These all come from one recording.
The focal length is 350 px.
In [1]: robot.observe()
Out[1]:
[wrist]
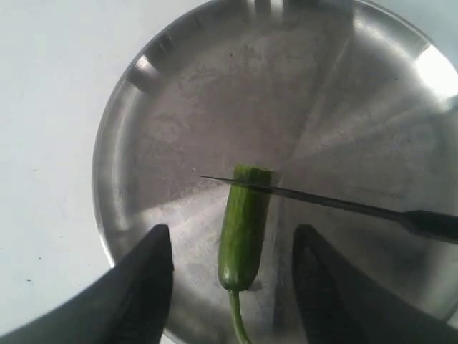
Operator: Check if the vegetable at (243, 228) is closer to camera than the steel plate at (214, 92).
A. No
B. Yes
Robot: B
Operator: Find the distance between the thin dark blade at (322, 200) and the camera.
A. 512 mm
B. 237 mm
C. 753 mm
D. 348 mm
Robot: B
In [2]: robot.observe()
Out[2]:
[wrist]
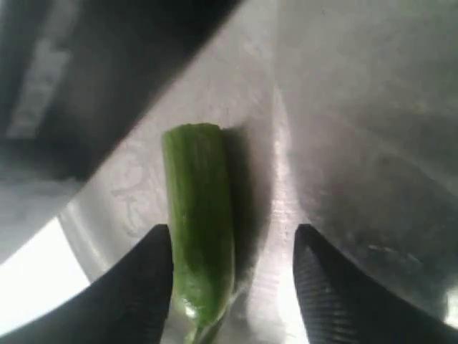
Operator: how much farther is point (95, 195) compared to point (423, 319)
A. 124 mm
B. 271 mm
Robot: A
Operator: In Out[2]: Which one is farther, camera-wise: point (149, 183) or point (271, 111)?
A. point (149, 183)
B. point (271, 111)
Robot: A
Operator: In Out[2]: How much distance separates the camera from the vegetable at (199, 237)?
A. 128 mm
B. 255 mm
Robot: A
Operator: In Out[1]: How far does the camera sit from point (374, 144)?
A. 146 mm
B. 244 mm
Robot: B
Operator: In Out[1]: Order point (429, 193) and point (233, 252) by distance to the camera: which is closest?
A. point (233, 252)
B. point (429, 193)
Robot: A
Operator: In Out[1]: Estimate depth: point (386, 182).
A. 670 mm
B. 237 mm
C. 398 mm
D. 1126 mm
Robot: B
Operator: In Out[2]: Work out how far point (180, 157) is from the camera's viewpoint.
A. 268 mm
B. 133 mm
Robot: B
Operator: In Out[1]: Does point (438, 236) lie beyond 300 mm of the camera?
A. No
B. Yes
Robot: A
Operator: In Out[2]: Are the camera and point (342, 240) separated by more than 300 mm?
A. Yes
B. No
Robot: B
